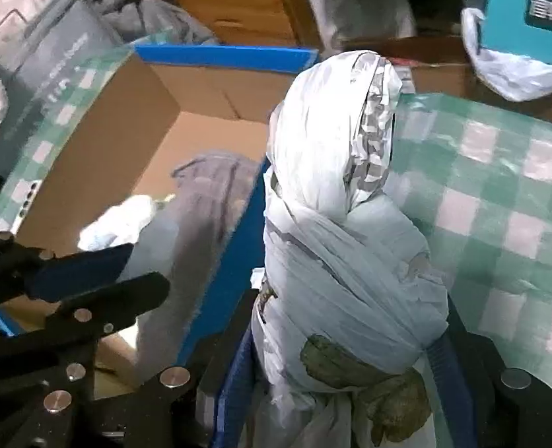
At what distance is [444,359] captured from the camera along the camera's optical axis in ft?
0.28

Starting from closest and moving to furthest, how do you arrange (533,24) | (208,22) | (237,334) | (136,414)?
(136,414) → (237,334) → (533,24) → (208,22)

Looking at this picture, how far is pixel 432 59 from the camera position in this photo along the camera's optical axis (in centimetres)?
68.1

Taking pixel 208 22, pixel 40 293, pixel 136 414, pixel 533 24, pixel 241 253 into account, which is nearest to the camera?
pixel 136 414

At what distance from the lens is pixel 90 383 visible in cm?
12.1

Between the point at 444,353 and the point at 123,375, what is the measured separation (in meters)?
0.34

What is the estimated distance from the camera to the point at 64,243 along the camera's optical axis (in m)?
0.38

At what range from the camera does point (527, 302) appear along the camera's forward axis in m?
0.27

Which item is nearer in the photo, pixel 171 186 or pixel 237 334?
pixel 237 334

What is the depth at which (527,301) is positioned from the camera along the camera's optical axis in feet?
0.88

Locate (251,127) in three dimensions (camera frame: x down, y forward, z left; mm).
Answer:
(-102, 427, 27)

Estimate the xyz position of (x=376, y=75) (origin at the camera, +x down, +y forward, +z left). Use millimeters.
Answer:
(-37, 94, -24)

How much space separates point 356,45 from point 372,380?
0.81 m

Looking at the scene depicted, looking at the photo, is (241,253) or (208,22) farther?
(208,22)

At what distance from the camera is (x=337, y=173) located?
97 mm

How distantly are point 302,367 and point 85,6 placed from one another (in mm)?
733

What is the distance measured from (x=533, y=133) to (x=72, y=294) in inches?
14.15

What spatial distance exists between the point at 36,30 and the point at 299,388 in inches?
27.67

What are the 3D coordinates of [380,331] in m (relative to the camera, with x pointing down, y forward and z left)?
(0.025, 0.089, -0.023)

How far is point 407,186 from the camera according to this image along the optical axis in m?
0.32

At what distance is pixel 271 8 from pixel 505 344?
80.3 cm

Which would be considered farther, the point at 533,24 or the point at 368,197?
the point at 533,24

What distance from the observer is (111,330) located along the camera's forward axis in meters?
0.15
